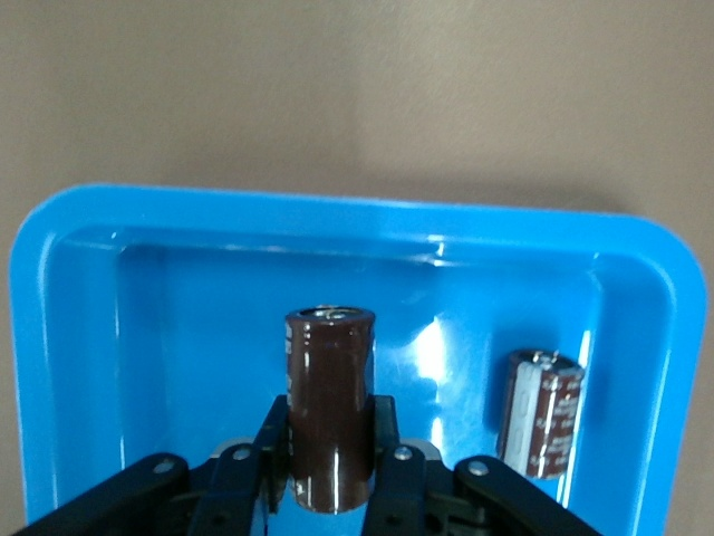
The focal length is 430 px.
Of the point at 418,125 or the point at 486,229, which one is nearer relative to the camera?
the point at 486,229

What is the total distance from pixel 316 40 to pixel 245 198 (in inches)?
2.97

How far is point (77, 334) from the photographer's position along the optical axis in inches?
6.91

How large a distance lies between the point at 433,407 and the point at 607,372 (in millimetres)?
78

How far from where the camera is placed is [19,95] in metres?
0.18

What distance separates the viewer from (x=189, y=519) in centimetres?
10.6

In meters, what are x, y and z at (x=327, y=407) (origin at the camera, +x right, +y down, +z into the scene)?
(-0.010, 0.039, 0.127)

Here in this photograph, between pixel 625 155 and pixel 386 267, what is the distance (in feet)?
0.37

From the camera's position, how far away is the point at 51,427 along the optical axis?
0.17 metres

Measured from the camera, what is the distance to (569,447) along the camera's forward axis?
0.572 ft

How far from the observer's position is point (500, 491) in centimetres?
10.0

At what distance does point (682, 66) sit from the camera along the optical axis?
0.18 metres

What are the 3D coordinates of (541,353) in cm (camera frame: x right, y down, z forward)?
(7.9, 3.5, 18.7)

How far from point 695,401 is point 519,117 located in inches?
6.14

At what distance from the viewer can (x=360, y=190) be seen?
7.21 inches

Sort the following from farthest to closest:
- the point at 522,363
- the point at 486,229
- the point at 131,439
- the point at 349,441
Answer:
the point at 131,439
the point at 522,363
the point at 486,229
the point at 349,441

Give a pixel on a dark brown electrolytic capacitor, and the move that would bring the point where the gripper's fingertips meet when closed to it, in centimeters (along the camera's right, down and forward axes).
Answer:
(328,407), offset (0.1, -2.3, -3.7)

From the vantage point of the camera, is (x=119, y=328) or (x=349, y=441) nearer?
(x=349, y=441)
